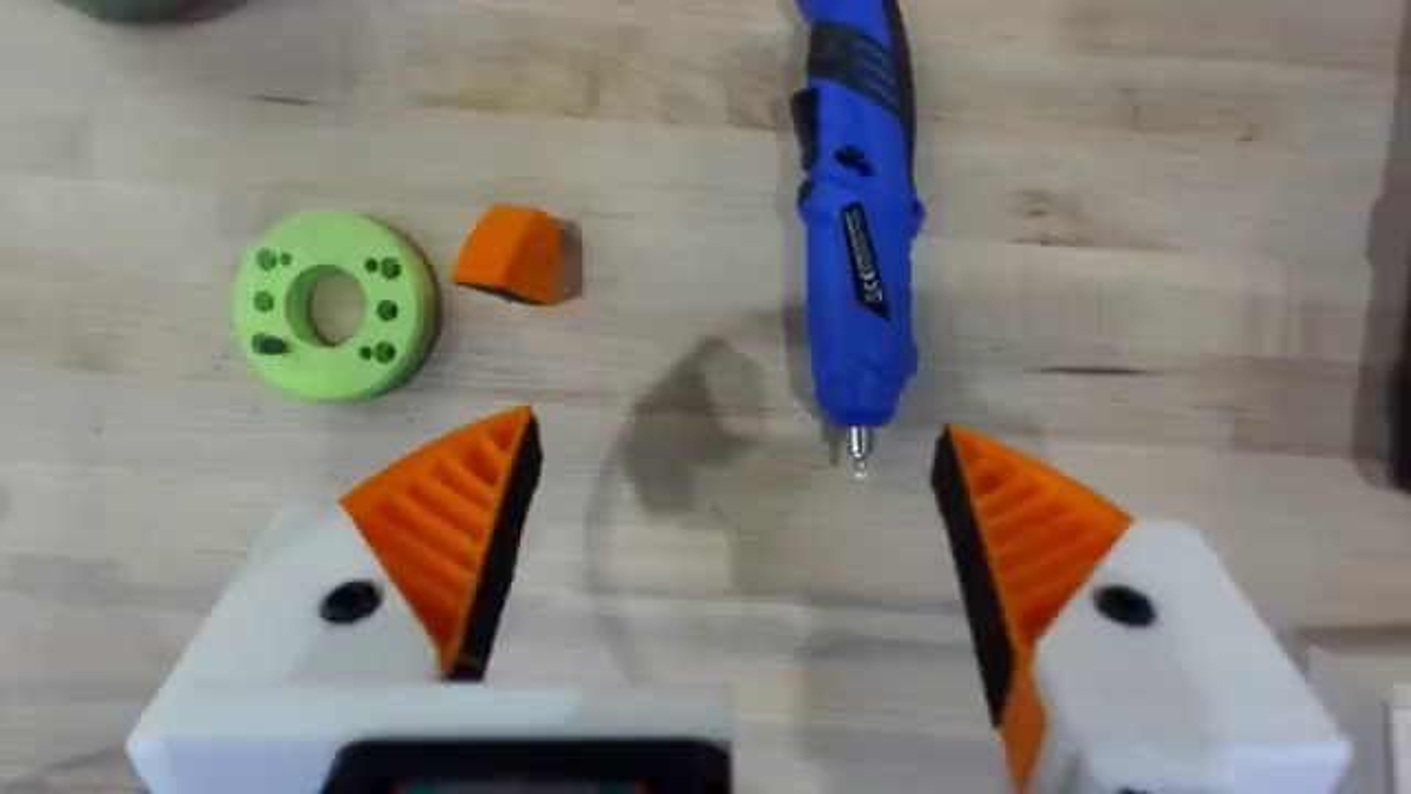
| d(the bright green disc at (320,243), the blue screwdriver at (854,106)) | 25 centimeters. |
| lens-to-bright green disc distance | 37 centimeters. |
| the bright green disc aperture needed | 9 centimeters. |
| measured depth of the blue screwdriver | 34 centimeters. |
